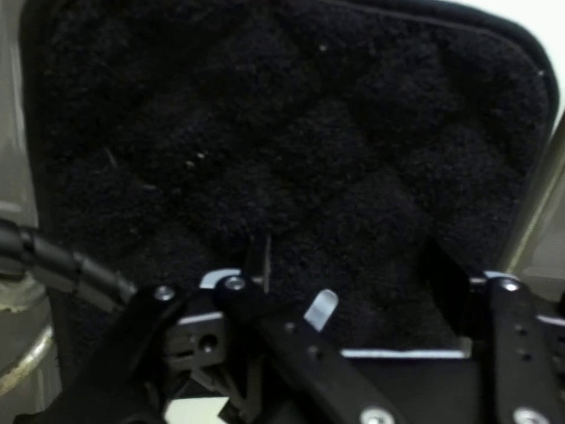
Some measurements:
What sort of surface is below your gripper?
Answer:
A dark, quilted fabric pad with rounded corners lies below it.
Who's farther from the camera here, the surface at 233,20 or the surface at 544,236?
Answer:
surface at 544,236
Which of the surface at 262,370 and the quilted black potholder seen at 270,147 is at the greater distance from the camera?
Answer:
quilted black potholder seen at 270,147
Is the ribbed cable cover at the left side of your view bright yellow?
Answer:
No, it's black.
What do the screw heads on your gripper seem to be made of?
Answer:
Shiny metal
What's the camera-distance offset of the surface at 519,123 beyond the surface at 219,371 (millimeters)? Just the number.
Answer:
27
